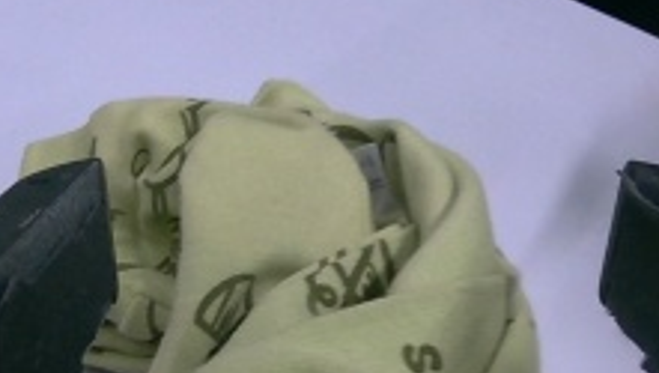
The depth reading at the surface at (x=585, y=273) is 274 mm.
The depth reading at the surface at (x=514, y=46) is 385 mm.
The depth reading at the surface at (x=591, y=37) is 410 mm.
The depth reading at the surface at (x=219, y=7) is 357 mm.
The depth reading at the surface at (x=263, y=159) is 150 mm.
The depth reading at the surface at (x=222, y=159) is 148 mm.
